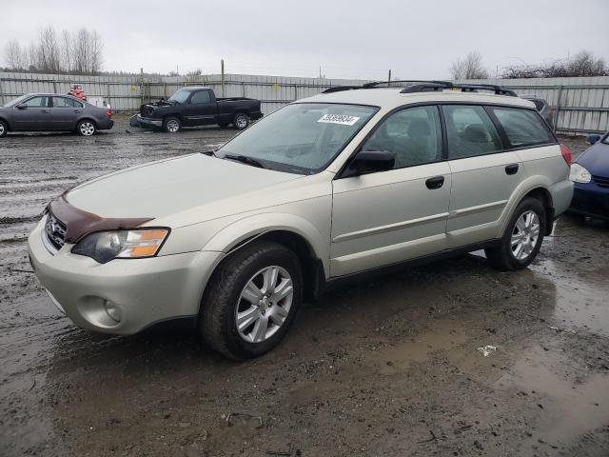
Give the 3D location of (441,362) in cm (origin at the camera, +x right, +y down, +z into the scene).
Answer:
(89, 88, 347)

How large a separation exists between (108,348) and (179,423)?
3.25ft

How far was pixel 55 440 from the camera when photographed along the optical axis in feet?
8.60

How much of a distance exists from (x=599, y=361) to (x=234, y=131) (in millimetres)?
19340

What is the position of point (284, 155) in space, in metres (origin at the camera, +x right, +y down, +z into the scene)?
(-0.15, -0.55, 4.01)

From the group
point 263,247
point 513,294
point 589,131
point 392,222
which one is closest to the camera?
point 263,247

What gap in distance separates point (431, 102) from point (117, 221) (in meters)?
2.76

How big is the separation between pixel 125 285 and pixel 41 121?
1642 cm

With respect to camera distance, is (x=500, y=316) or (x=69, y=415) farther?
(x=500, y=316)

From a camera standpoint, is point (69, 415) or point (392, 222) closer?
point (69, 415)

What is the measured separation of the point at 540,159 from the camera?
515cm

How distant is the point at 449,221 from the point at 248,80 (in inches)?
932

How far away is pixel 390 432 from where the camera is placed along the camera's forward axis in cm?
274

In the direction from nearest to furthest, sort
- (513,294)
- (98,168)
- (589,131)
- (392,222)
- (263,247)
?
(263,247)
(392,222)
(513,294)
(98,168)
(589,131)

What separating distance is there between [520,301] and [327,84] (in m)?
26.2

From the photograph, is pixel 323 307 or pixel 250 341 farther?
pixel 323 307

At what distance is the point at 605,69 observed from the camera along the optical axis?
98.3ft

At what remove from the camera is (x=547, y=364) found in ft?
11.5

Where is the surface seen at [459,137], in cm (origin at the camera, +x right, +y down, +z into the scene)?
(133, -78, 455)

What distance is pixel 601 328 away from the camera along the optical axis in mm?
4043

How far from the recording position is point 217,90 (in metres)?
26.3

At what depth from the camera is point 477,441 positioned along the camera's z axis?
2699 millimetres

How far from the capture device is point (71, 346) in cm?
355
